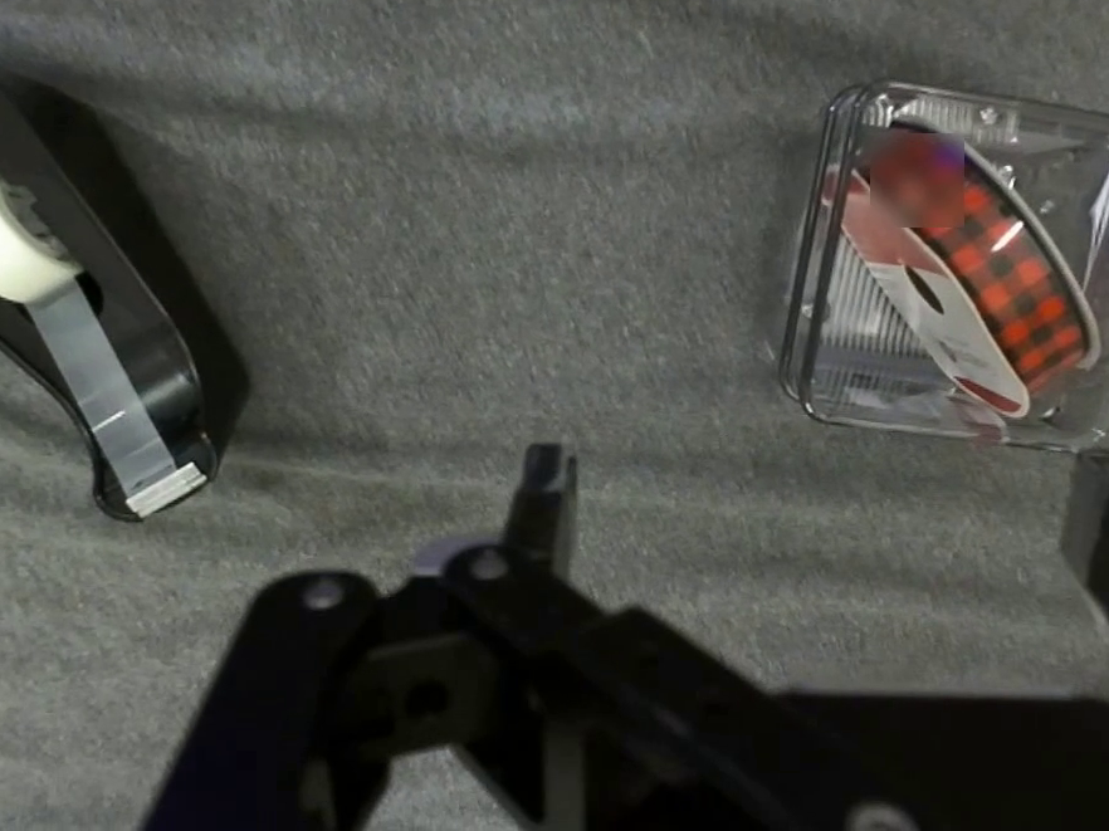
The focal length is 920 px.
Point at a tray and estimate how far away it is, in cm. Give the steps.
Position in the image: (860, 335)
Endpoints: (944, 436), (1000, 98)
Size in pixels = sqrt((1000 - 944)**2 + (436 - 98)**2) = 343 px
Physical size ~ 10.7 cm
Distance = focal length * physical size / size in pixels = 920 * 10.7 / 343 = 28.7 cm
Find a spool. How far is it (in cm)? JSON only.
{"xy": [1005, 284], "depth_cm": 25.2}
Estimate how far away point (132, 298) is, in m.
0.302
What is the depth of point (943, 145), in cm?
26.3
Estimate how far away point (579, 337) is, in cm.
36.7
